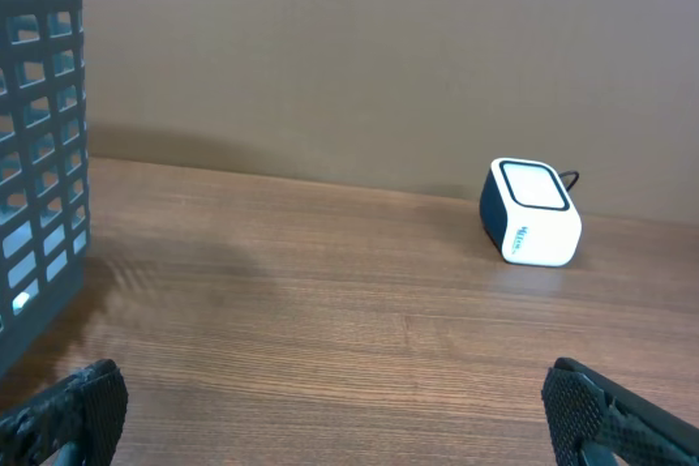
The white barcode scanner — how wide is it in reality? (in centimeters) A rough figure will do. 11 centimeters
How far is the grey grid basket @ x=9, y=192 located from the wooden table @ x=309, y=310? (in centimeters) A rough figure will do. 23 centimeters
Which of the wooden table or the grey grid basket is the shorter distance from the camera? the grey grid basket
